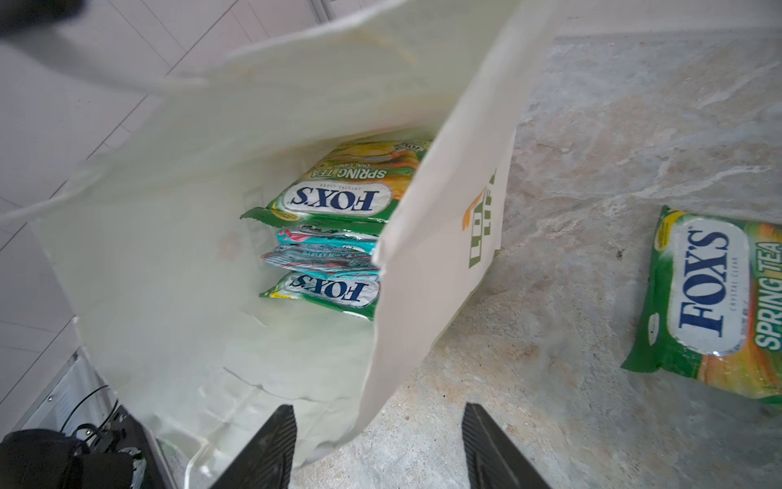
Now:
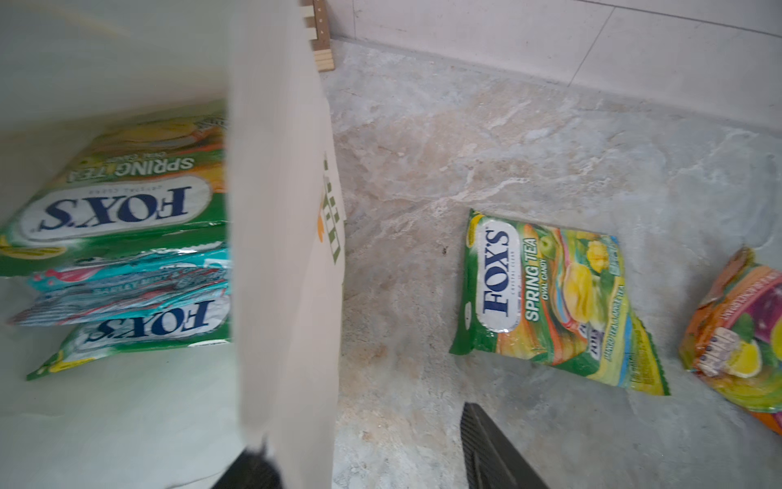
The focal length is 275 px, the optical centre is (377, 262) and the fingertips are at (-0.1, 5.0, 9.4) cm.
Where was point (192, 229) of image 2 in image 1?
[371, 222]
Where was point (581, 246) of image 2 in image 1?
out of view
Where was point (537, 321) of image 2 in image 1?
[776, 350]
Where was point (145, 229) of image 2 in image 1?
[343, 215]
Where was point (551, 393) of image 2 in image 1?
out of view
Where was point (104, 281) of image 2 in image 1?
[310, 246]
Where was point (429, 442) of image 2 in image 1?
[587, 458]
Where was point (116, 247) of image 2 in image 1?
[324, 222]
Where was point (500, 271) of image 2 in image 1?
[711, 280]
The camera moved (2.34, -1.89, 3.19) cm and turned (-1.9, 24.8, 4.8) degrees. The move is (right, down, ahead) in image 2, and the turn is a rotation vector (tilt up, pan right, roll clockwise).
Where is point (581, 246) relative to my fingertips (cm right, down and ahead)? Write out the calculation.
Same point in image 1: out of view, so can't triangulate
Depth by eye ≈ 25.2 cm
Right of the camera = (x − centre x) × depth / focal length = (581 − 377) × 25.2 / 275 = 18.7 cm
Down from the camera = (y − centre y) × depth / focal length = (246 − 262) × 25.2 / 275 = -1.5 cm
Offset = (right, down, depth) − fingertips = (18.7, -1.5, 25.2) − (-0.1, 5.0, 9.4) = (18.8, -6.5, 15.8) cm
Between the fingers? no
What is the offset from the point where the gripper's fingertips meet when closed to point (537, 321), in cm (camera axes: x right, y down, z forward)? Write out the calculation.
Same point in image 1: (776, 350)
Lens distortion: small, but non-square pixels can throw off triangulation
Depth by eye ≈ 22.2 cm
Right of the camera ≈ 13.0 cm
Down from the camera ≈ 4.4 cm
Offset = (right, down, depth) − fingertips = (13.0, 4.4, 22.2) − (-0.1, 5.0, 9.4) = (13.1, -0.6, 12.8) cm
Between the fingers? no
